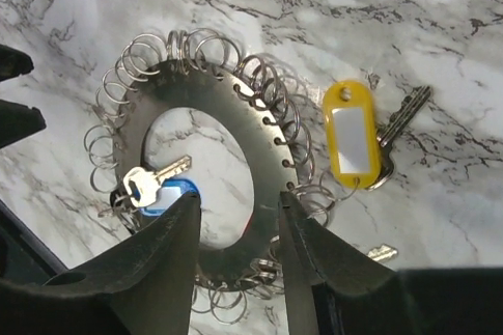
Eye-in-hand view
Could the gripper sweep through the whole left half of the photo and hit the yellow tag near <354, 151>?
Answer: No
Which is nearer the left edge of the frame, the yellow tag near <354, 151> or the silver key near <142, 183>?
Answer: The silver key
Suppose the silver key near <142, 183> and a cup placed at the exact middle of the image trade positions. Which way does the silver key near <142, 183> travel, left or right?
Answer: Right
